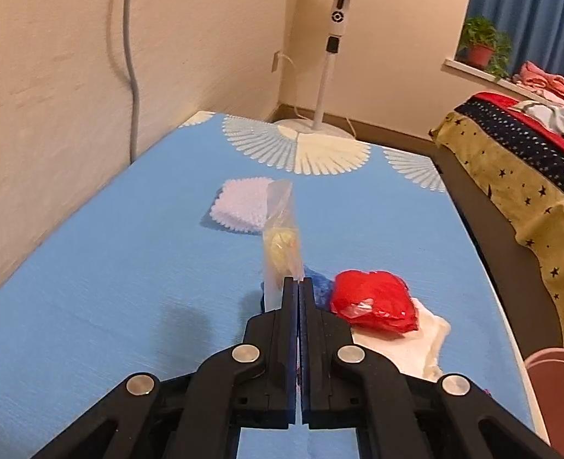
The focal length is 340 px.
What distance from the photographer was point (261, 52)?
967 millimetres

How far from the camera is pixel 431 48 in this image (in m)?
1.279

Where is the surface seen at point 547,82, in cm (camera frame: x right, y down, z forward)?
(144.0, -77.2, 127.7)

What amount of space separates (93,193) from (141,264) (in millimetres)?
133

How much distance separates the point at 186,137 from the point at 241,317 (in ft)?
1.120

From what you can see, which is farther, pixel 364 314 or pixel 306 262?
pixel 306 262

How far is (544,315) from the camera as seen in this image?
453 millimetres

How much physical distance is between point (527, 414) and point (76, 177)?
48.5cm

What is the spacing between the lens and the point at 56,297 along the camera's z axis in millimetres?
233

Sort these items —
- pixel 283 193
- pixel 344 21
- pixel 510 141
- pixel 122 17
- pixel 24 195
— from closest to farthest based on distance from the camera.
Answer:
1. pixel 283 193
2. pixel 24 195
3. pixel 122 17
4. pixel 510 141
5. pixel 344 21

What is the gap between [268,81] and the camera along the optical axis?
1.204 metres

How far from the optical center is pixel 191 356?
8.93 inches

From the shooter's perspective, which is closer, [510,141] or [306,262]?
[306,262]

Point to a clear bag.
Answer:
[280,229]

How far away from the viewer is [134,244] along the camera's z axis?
0.306m

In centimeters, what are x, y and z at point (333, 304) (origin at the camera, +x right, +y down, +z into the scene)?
(3.9, 5.8, 25.7)

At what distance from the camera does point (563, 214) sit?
1.457 ft

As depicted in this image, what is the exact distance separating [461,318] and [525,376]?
0.295 ft
